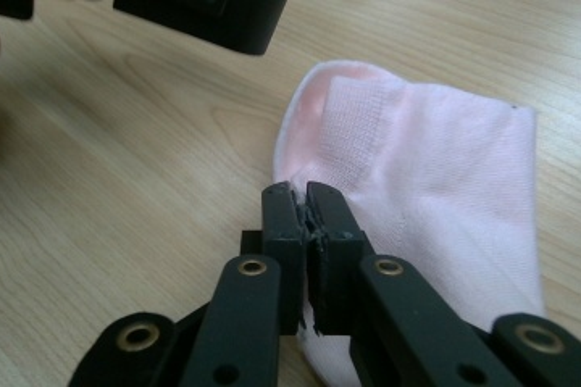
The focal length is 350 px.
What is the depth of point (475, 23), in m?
0.17
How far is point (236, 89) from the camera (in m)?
0.15
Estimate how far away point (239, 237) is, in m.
0.11
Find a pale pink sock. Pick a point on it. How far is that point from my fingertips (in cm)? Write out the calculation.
Where the fingertips would meet: at (298, 213), depth ~ 11.2 cm
Pale pink sock: at (422, 149), depth ~ 9.8 cm
Forward = object depth - fingertip depth = 9.8 - 11.2 = -1.4 cm
Right of the fingertips ~ 3.3 cm
Down from the fingertips ~ -1.9 cm
Total distance = sqrt(forward**2 + right**2 + down**2) = sqrt((-1.4)**2 + 3.3**2 + (-1.9)**2) = 4.1 cm
